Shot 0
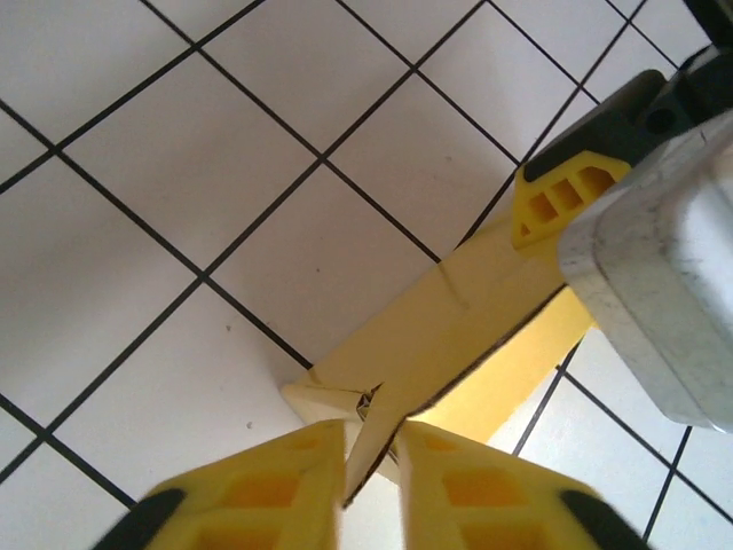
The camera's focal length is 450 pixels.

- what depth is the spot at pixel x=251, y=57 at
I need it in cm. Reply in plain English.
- Depth: 27.8 cm.
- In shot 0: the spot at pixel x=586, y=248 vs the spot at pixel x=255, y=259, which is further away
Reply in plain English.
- Farther: the spot at pixel x=255, y=259
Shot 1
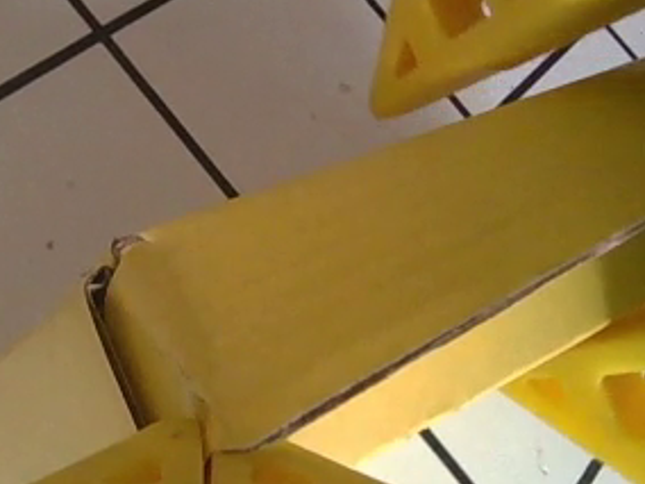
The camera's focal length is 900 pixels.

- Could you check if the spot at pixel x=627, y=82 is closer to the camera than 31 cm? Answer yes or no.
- yes
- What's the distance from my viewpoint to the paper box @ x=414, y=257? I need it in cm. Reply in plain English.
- Close to 11.1 cm.
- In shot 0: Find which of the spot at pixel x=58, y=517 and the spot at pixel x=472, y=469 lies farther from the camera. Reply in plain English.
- the spot at pixel x=58, y=517
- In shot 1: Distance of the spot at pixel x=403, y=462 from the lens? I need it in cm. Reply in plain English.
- The spot at pixel x=403, y=462 sits about 27.0 cm away.
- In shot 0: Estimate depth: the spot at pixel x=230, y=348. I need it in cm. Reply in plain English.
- That's 23.5 cm.
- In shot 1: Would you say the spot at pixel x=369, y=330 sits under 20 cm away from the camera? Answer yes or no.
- yes
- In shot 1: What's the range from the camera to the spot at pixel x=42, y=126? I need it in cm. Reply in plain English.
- Approximately 24.3 cm.
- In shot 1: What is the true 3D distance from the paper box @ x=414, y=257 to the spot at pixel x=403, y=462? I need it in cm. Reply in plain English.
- 17.1 cm or so.
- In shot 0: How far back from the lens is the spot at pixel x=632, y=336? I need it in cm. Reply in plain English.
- It's about 7.2 cm away.
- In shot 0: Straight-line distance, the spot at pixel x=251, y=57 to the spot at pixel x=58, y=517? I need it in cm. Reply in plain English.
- Looks like 26.2 cm.
